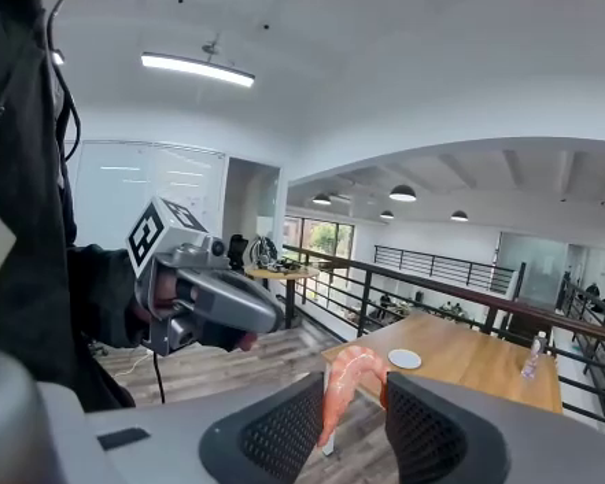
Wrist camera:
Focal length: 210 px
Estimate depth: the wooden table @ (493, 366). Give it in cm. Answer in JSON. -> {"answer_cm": 54.8}
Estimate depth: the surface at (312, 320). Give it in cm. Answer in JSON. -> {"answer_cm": 238.3}
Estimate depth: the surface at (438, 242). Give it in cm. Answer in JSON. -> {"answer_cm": 530.7}
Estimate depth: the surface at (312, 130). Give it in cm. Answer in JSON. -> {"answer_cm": 276.2}
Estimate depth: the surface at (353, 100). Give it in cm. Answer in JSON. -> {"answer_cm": 205.9}
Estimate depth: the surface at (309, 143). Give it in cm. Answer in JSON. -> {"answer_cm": 279.2}
